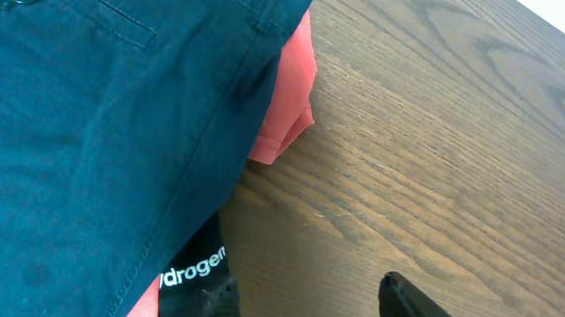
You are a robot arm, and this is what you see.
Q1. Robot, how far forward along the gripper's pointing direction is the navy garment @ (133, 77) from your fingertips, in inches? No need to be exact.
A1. 4 inches

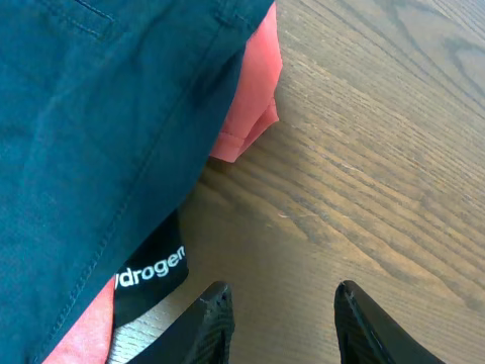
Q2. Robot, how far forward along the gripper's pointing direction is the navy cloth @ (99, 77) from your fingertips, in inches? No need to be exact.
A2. 4 inches

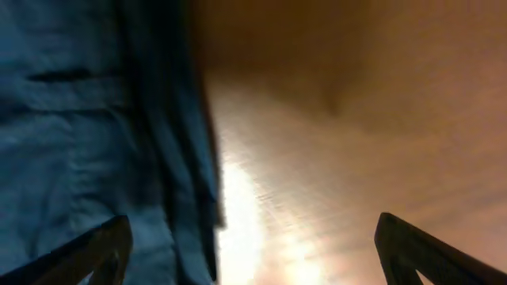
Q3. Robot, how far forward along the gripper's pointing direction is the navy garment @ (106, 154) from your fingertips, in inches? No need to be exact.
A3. 1 inch

